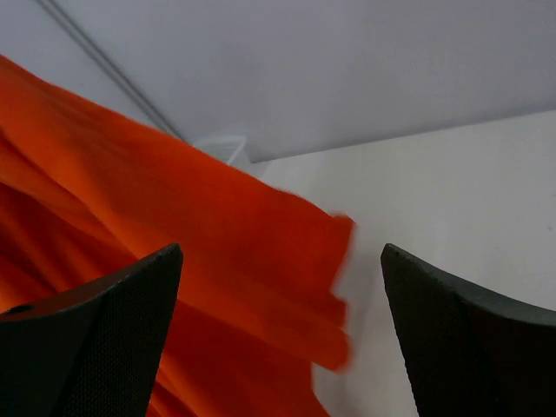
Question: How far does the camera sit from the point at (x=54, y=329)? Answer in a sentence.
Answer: It's 7.3 cm away.

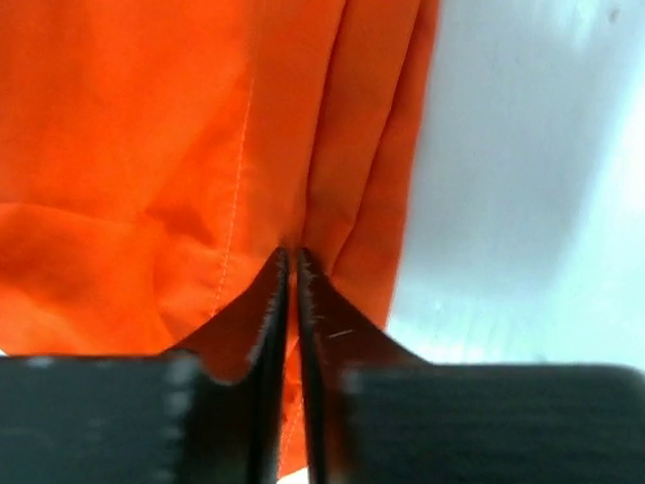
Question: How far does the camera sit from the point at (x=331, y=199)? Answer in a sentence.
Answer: It's 14.0 cm away.

